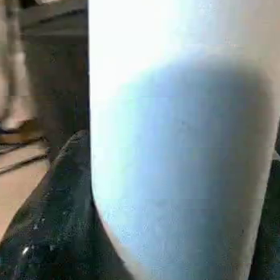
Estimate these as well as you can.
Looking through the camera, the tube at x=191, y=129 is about 57mm away.
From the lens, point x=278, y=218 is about 70mm away.
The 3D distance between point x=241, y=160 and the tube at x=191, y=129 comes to 13mm.
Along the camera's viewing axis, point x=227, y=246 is 69mm out.
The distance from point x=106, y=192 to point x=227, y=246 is 29mm.
